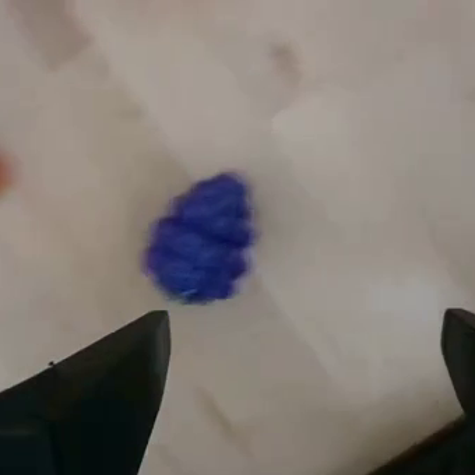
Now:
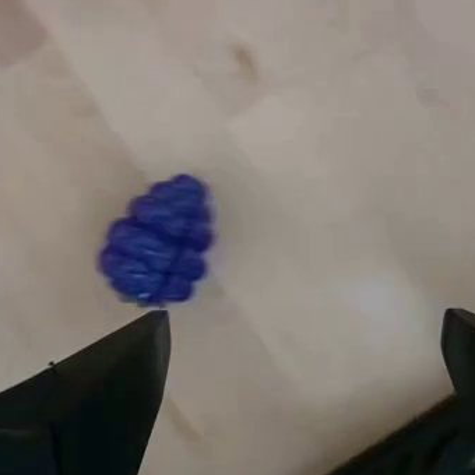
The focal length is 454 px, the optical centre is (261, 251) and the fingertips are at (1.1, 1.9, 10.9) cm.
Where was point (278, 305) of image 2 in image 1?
[318, 302]
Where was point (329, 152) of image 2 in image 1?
[369, 150]
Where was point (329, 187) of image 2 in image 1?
[368, 185]
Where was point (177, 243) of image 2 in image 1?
[218, 241]
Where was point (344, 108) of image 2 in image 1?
[384, 105]
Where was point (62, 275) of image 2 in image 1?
[106, 274]
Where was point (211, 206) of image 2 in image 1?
[252, 204]
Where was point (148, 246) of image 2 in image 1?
[191, 244]
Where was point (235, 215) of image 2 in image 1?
[275, 214]
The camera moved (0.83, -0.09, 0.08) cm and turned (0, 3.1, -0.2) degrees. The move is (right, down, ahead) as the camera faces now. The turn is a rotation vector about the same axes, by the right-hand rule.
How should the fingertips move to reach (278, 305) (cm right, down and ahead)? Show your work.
Same point in image 1: (318, 302)
Lens distortion: small
Corrected for the turn = (318, 302) rotated by (0, -3.1, 0.2) degrees = (293, 302)
Parallax in x = 293 - 278 = 15 px
Pixels from centre = 293 - 261 = 32 px
Depth = (focal length × move right - pixels from centre × move ahead) / parallax = (454 × 0.83 - 32 × 0.08) / 15 = (376.82 - 2.56) / 15 = 374.26 / 15 = 25.0 cm
Right of the camera = (x - centre x) × depth / focal length = (278 - 261) × 25.0 / 454 = 0.9 cm
Down from the camera = (y - centre y) × depth / focal length = (305 - 251) × 25.0 / 454 = 3.0 cm
From the fingertips = (right, down, depth) - fingertips = (0.9, 3.0, 25.0) - (1.1, 1.9, 10.9) = (-0.2, 1.1, 14.1) cm
If I closed now, would that point be between the fingertips? no
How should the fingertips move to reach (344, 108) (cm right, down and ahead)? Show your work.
Same point in image 1: (384, 105)
Lens distortion: small, but the shift is too small to rely on once the turn is undone
Depth by eye ≈ 23.3 cm
Right of the camera = (x - centre x) × depth / focal length = (344 - 261) × 23.3 / 454 = 4.3 cm
Down from the camera = (y - centre y) × depth / focal length = (108 - 251) × 23.3 / 454 = -7.3 cm
From the fingertips = (right, down, depth) - fingertips = (4.3, -7.3, 23.3) - (1.1, 1.9, 10.9) = (3.2, -9.2, 12.4) cm
If I closed now, would that point be between the fingertips? no
